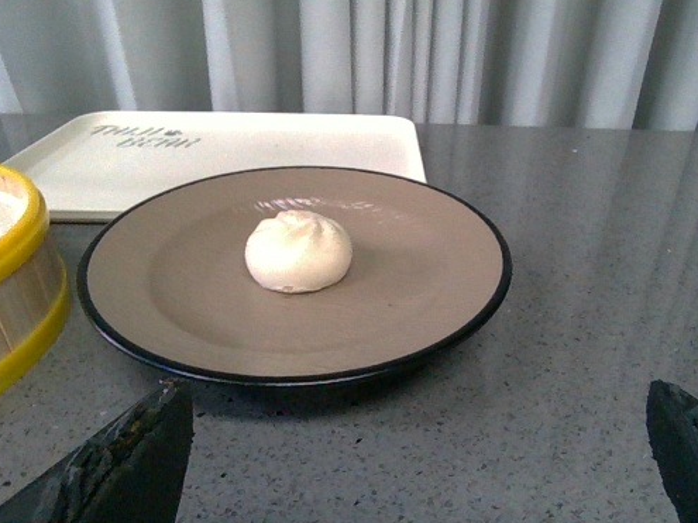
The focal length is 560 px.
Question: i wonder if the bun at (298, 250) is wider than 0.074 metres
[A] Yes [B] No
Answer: B

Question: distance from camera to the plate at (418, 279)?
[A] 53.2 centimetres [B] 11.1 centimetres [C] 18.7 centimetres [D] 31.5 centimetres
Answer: D

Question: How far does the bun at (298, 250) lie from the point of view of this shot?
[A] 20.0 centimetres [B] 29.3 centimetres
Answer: B

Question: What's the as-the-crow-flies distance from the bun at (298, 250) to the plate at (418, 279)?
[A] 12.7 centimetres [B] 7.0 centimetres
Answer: B

